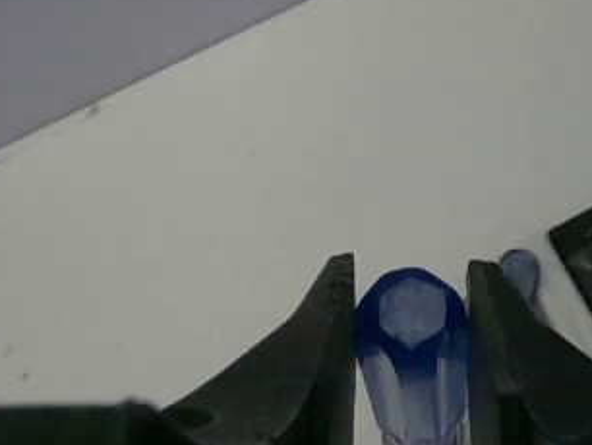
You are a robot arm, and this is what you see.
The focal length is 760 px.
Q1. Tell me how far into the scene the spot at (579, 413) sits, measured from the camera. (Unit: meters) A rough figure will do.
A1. 0.07 m

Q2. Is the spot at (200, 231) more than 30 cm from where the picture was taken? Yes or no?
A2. Yes

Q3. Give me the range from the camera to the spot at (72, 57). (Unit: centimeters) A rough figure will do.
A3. 62 cm

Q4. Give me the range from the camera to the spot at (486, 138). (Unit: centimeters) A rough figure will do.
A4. 51 cm

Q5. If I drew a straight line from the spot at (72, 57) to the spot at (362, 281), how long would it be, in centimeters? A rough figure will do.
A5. 30 cm

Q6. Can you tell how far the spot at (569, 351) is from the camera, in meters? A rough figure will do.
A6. 0.09 m

